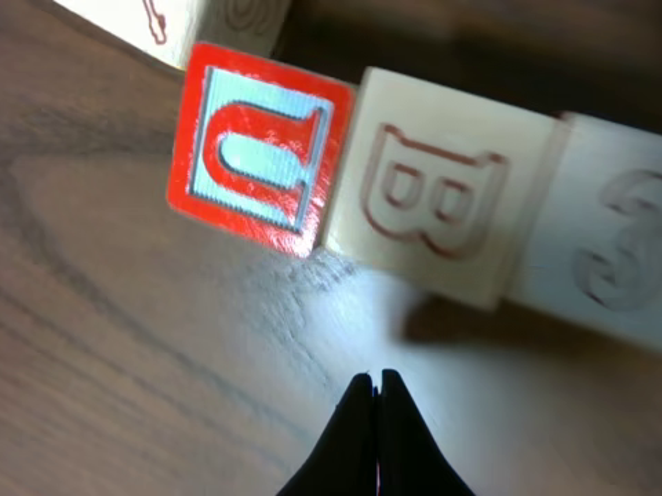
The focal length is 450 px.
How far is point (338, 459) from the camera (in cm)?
6.0
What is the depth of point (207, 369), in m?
0.126
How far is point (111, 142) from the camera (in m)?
0.116
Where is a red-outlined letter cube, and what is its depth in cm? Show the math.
Location: (266, 110)
Endpoints: (231, 230), (277, 63)
Apparent size = sqrt((277 - 231)^2 + (230 - 63)^2) = 173 px
Physical size ≈ 2.9 cm
Distance = focal length * physical size / apparent size = 450 * 2.9 / 173 = 7.5 cm
